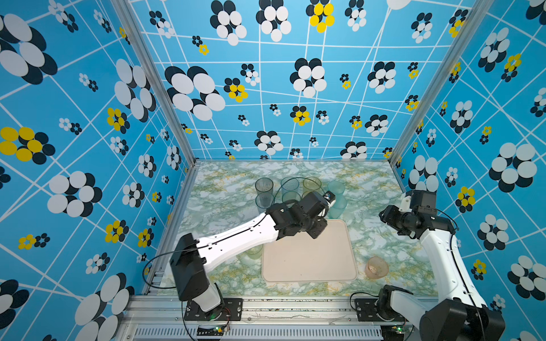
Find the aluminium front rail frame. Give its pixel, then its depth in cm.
(164, 318), 74.4 cm
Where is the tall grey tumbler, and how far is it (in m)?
(268, 185), 0.968 m
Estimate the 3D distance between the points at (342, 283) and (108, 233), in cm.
83.7
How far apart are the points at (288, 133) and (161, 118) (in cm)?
61.5
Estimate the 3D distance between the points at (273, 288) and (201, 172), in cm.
72.6
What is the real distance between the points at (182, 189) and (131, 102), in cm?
52.0
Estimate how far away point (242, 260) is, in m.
0.871
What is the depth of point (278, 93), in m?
0.964
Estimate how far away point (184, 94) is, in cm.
96.3
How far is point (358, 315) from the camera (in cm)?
73.6
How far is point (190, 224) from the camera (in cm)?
97.7
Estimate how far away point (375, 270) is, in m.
0.840
